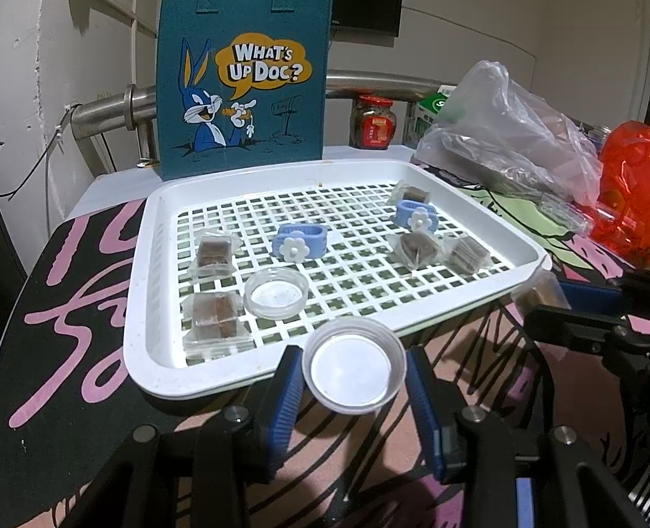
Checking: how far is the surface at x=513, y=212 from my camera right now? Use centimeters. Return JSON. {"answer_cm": 37.4}
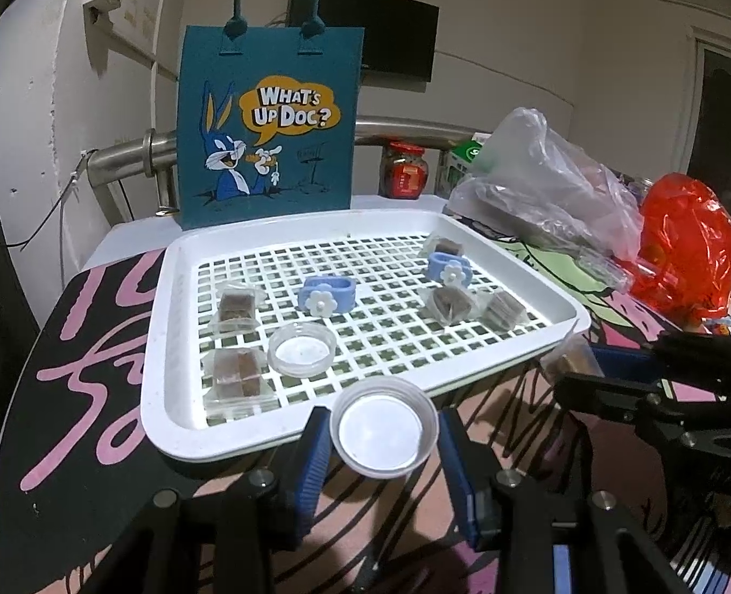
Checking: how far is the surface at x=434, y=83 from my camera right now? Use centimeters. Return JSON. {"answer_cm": 154.5}
